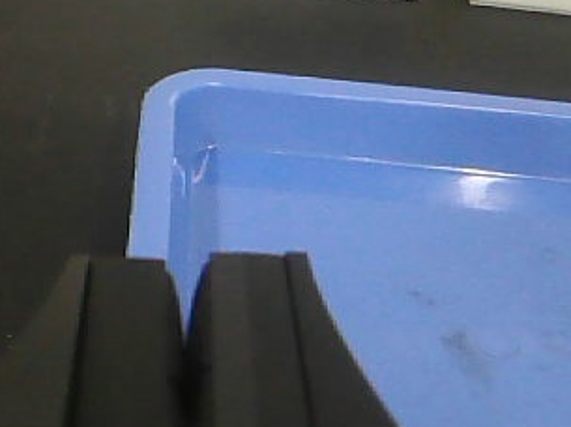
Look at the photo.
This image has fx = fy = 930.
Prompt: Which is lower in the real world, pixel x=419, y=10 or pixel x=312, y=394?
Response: pixel x=419, y=10

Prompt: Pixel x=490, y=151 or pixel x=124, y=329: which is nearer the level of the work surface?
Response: pixel x=490, y=151

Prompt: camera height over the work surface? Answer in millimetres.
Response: 259

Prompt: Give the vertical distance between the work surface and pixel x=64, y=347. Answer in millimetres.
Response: 189

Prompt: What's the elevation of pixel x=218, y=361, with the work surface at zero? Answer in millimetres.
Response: 191

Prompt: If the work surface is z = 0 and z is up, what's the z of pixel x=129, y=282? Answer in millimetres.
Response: 184

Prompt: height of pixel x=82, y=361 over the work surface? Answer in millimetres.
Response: 188

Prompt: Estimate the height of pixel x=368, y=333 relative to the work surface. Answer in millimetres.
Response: 0

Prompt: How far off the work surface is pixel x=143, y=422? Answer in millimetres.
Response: 189

